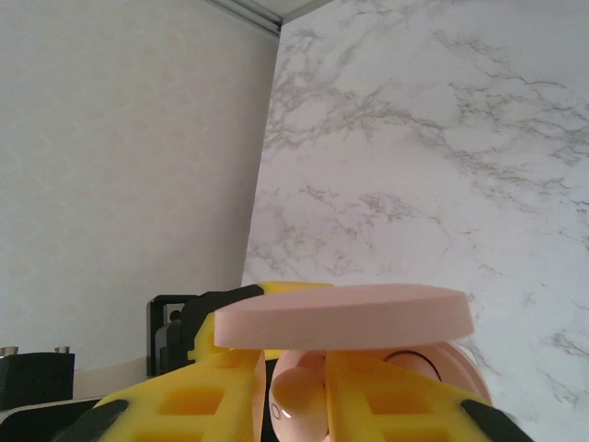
measured distance point column 466, row 423 to point column 143, row 159 (cm): 69.3
sensor-to-point column 490, row 410 distance (cm): 6.0
spatial distance point column 490, row 410 to point column 74, row 116 (cm): 68.5
distance point column 258, row 326 to point column 179, row 50 (cm): 73.3
